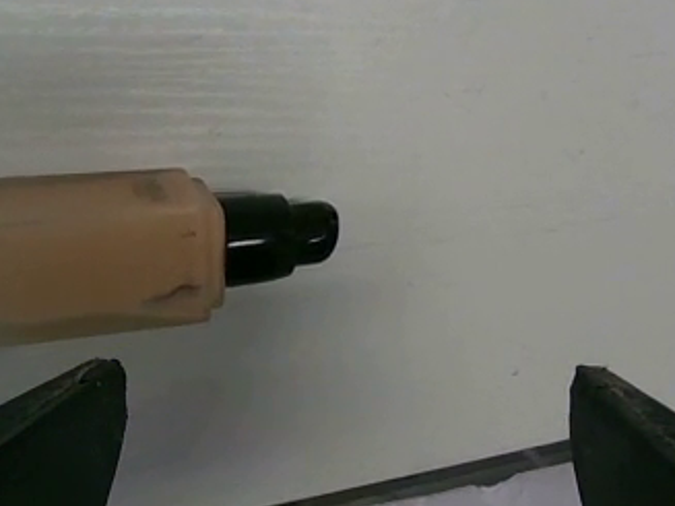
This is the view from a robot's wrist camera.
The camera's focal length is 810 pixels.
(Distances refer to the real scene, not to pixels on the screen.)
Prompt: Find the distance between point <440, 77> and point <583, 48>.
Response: 4.9 cm.

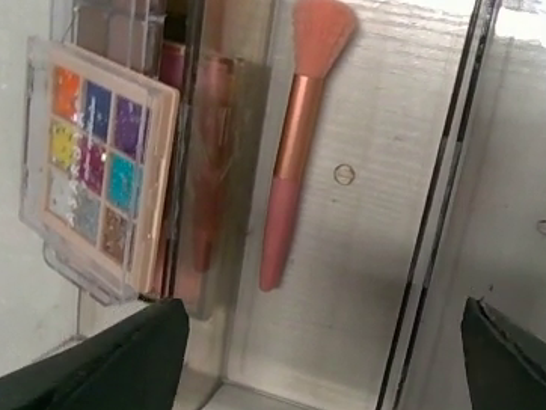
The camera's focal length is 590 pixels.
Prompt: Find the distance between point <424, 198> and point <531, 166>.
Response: 4.1 cm.

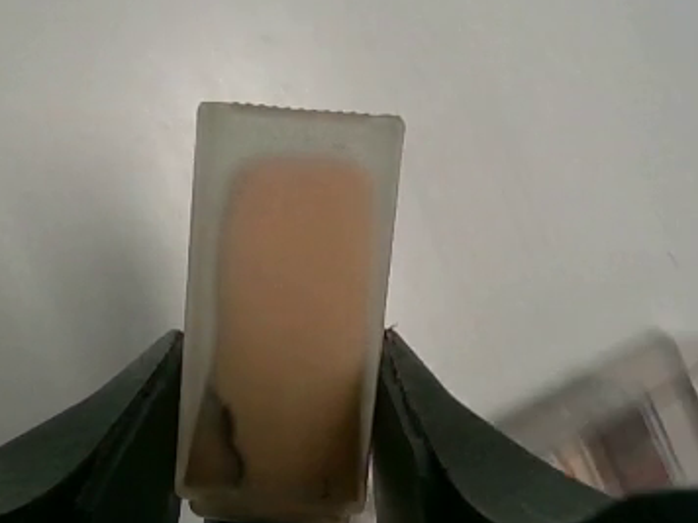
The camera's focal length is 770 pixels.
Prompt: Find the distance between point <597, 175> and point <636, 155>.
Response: 2.2 cm.

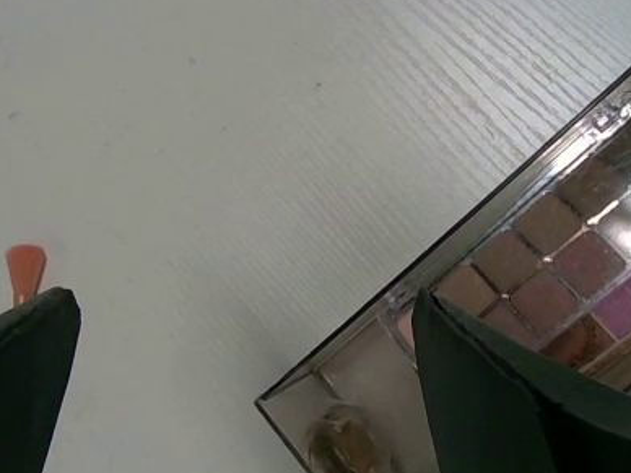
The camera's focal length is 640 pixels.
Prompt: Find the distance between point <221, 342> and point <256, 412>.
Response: 3.9 cm.

